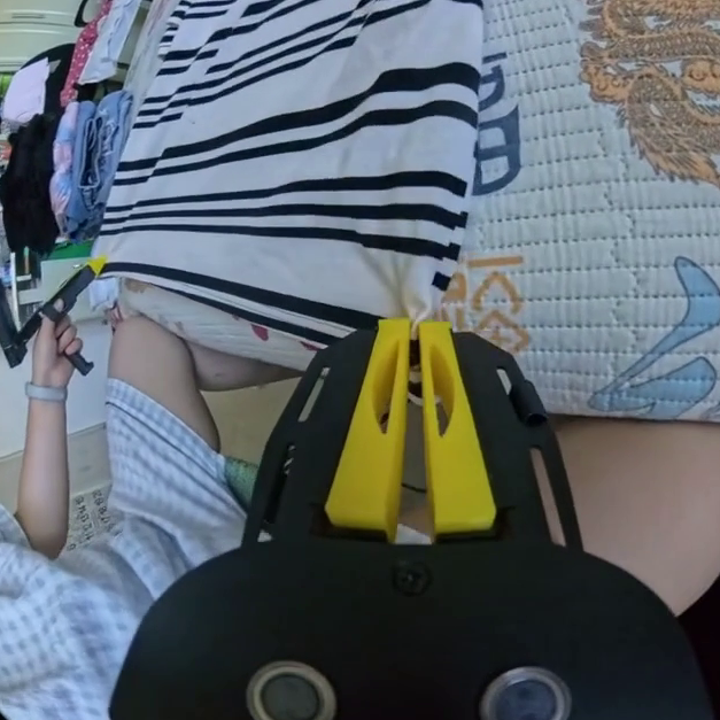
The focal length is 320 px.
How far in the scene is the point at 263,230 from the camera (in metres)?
0.215

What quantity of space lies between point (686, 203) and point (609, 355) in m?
0.075

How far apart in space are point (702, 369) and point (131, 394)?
0.559m

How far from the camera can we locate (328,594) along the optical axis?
0.047 metres

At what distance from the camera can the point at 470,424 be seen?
0.076 meters

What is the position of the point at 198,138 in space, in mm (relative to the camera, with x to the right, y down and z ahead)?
(-170, -210, 256)

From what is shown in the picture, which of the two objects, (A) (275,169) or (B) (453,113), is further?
(A) (275,169)

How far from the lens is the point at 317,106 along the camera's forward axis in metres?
0.174

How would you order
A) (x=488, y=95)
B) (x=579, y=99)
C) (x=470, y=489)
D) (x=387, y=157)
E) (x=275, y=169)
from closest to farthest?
(x=470, y=489) < (x=579, y=99) < (x=488, y=95) < (x=387, y=157) < (x=275, y=169)

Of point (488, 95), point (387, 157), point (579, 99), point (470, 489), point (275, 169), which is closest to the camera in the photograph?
point (470, 489)

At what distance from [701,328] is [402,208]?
15.1cm

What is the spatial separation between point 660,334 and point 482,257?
8.8 cm

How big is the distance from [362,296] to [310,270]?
0.043 meters

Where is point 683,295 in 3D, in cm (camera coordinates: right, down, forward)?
(13.0, -2.3, 8.7)

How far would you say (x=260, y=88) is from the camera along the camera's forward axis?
0.661 ft

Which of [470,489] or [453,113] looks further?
[453,113]

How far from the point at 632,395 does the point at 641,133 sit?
0.119 metres

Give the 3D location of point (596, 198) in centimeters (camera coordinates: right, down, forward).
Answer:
(9.7, -6.7, 10.0)

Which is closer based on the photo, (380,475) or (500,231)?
(380,475)

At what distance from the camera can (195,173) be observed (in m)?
0.262

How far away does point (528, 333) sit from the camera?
132 millimetres

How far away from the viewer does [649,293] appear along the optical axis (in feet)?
0.314

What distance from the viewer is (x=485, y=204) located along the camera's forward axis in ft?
0.427
